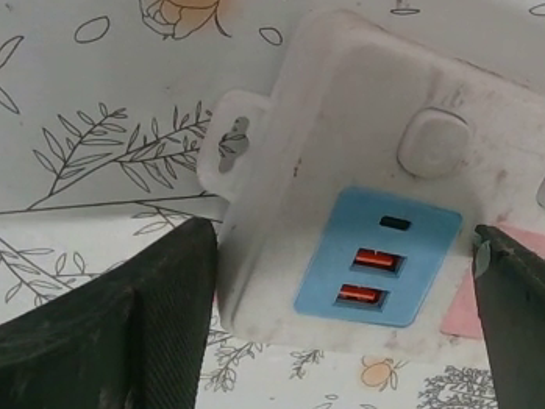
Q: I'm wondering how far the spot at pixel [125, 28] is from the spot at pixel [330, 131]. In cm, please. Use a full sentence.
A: The vector from the spot at pixel [330, 131] to the spot at pixel [125, 28] has a length of 5.2 cm.
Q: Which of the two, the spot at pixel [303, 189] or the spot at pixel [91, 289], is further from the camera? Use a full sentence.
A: For the spot at pixel [303, 189] versus the spot at pixel [91, 289], the deeper object is the spot at pixel [303, 189].
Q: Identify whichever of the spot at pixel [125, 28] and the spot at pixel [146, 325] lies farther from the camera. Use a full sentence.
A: Between the spot at pixel [125, 28] and the spot at pixel [146, 325], the one lying at greater depth is the spot at pixel [125, 28].
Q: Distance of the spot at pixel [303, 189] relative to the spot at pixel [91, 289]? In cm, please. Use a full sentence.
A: distance from the spot at pixel [91, 289] to the spot at pixel [303, 189] is roughly 4.7 cm
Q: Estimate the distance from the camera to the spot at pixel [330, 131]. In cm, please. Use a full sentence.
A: From the lens, the spot at pixel [330, 131] is about 12.5 cm away.
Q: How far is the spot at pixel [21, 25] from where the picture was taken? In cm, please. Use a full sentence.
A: In this image, the depth of the spot at pixel [21, 25] is roughly 13.3 cm.
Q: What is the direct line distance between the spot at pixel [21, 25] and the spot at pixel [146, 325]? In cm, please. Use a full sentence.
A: A string stretched from the spot at pixel [21, 25] to the spot at pixel [146, 325] would measure 7.3 cm.
